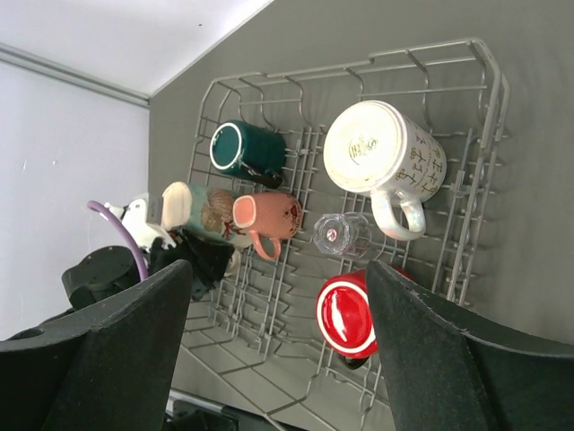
Prompt: If every pixel's x is replaced by the image width minus x, which side of the pink mug at (x=270, y=215) does the cup land on, right or left?
Response: Left.

Prompt: Towing the dark teal mug at (x=246, y=152) and the cup away from the lens together, is the cup the trailing one?
Response: Yes.

Prompt: If a marble started at the cup and rolled straight toward the left edge of the photo, would it cross the photo's centre line?
Response: Yes.

Prompt: If this were one lens of a stereo pair, which would show the larger disparity between left and right images: the cup or the pink mug at (x=270, y=215)?
Response: The cup.

